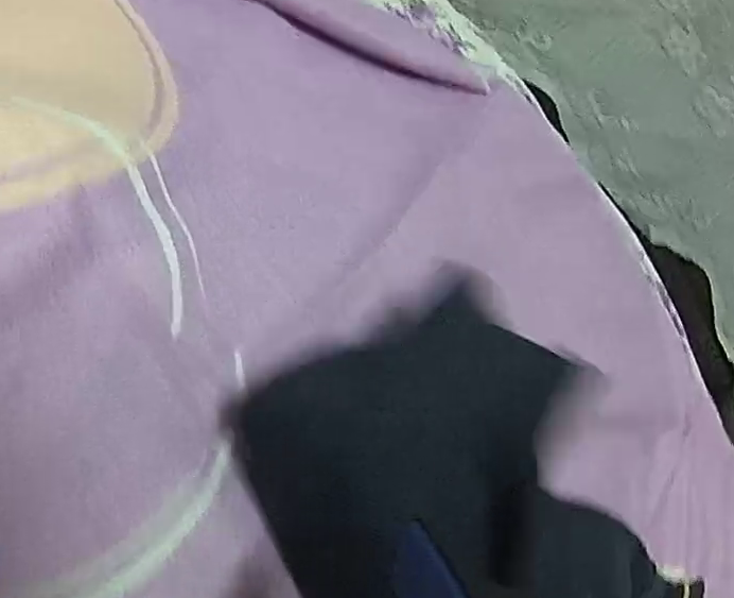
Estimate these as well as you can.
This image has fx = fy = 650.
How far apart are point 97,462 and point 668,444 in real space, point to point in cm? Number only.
39.3
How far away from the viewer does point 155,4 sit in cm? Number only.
24.3
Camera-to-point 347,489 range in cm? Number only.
18.1
